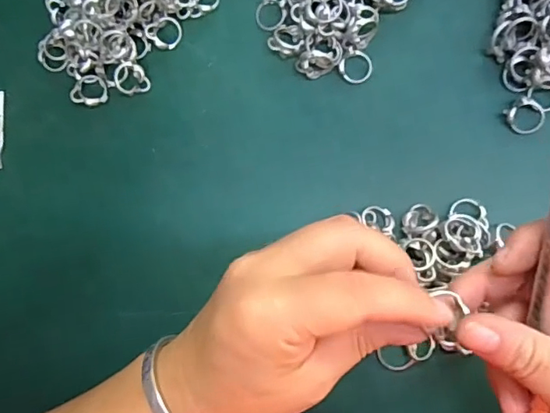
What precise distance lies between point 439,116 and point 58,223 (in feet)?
0.855

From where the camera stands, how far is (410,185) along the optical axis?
330mm

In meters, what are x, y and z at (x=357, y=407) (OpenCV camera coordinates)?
(0.050, 0.122, 0.314)

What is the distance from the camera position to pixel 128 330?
0.320 meters

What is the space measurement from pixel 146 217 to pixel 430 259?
18.0 centimetres

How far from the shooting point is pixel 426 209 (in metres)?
0.318

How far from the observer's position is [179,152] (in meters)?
0.339

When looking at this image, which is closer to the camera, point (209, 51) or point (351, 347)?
point (351, 347)

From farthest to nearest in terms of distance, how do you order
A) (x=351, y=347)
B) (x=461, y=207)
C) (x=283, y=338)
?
(x=461, y=207) > (x=351, y=347) > (x=283, y=338)

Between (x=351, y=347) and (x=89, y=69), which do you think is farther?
(x=89, y=69)

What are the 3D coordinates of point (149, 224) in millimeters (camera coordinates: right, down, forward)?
(-82, 12, 334)

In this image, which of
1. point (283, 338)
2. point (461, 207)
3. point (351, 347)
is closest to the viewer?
point (283, 338)

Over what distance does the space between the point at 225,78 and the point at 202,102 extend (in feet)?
0.073

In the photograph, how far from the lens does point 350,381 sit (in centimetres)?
31.6

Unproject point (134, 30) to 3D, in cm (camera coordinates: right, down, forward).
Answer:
(-9.3, -11.6, 33.5)

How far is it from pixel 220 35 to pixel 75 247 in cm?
17.3

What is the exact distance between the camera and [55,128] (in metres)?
0.343

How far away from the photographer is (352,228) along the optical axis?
20.8 cm

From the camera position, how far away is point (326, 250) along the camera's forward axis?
20.5 cm

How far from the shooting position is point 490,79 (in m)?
0.330

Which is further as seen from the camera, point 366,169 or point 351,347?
point 366,169

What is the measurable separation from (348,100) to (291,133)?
43 millimetres

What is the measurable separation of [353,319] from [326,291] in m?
0.014
